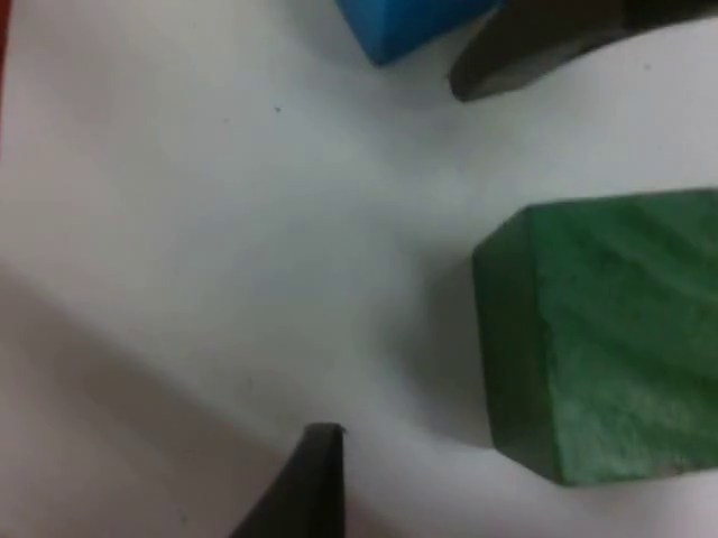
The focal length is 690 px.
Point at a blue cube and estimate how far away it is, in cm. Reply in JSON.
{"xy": [410, 21], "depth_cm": 16.0}
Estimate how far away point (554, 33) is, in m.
0.12
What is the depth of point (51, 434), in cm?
16.3
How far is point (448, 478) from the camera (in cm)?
16.3
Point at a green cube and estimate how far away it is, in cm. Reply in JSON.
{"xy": [606, 336], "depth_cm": 11.9}
